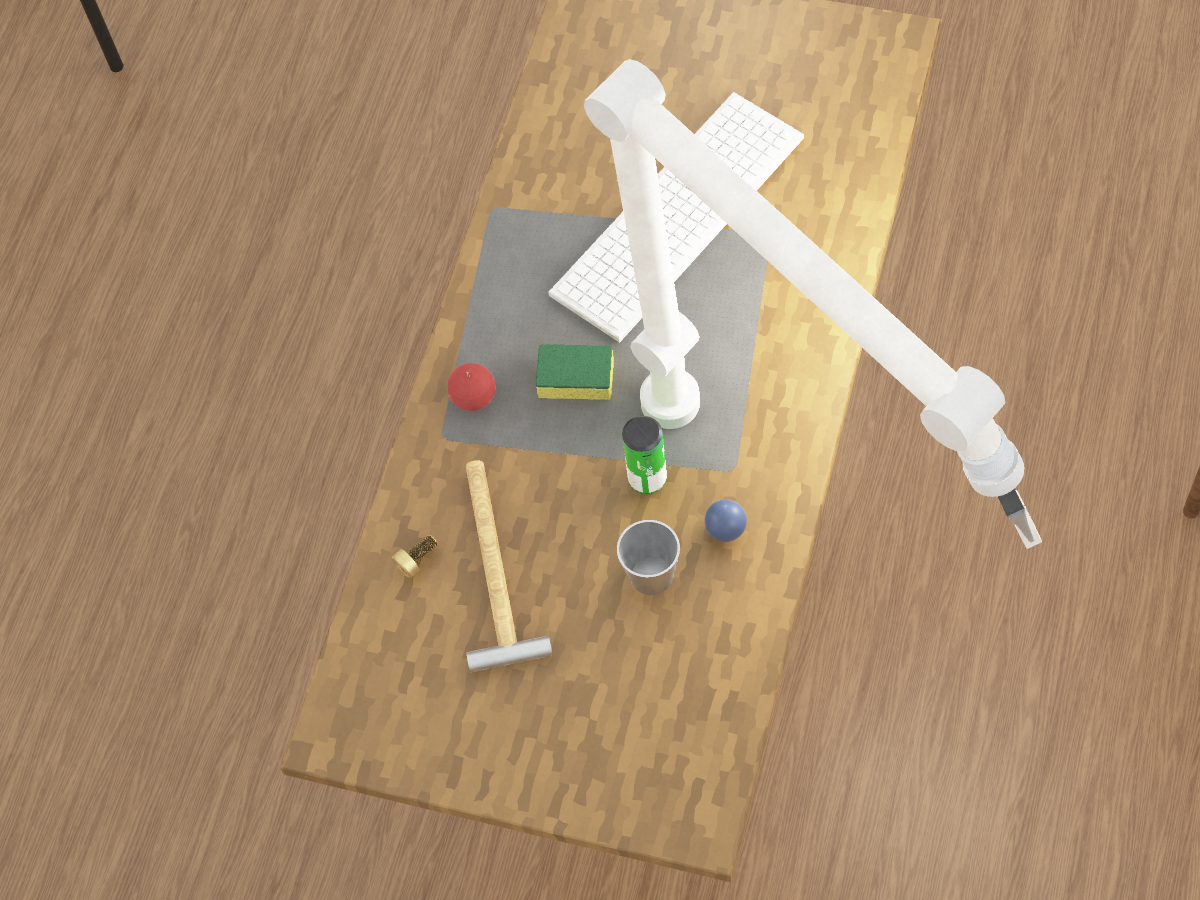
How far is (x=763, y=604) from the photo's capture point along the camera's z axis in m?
2.87

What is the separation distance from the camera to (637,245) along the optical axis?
2.63 meters

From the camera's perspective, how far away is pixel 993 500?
12.686 feet

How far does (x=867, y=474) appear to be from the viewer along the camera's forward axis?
390.8 centimetres

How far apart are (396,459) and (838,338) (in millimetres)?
640

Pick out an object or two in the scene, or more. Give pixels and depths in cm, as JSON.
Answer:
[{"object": "cup", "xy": [649, 555], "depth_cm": 290.5}, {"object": "can", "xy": [644, 454], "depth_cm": 284.6}]

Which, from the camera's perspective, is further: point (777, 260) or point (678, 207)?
point (678, 207)

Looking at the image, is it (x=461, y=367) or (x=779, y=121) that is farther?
(x=779, y=121)

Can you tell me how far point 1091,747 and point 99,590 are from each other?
1.76 meters

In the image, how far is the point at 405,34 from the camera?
4.44 metres

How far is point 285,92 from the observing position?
439.5 cm

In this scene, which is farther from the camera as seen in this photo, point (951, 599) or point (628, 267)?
point (951, 599)

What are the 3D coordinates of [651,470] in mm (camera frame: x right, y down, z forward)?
(69, 27, 2891)

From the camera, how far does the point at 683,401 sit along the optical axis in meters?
2.98

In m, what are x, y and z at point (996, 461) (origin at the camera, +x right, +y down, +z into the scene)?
(0.432, 0.013, 2.370)

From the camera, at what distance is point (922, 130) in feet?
13.91

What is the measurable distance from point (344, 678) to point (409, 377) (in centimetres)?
128.3

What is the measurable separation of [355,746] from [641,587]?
1.397ft
